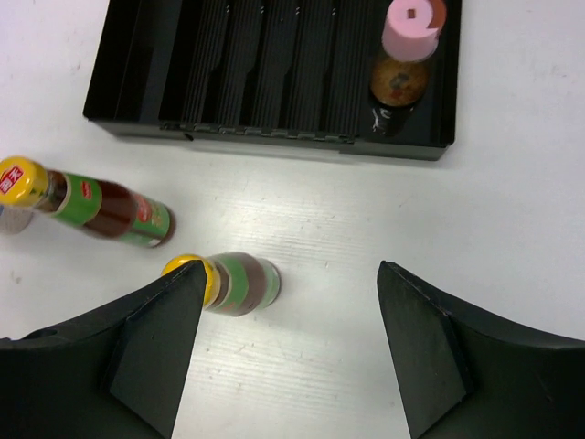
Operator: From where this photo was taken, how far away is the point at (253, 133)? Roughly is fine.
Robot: 360 millimeters
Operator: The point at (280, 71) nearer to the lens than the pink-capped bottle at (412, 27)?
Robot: no
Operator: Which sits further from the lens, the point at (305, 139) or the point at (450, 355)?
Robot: the point at (305, 139)
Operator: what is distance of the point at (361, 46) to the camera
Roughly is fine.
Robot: 407 millimeters
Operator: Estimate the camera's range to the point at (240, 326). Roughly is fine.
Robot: 379 millimeters
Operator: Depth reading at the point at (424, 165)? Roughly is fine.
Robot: 383 millimeters
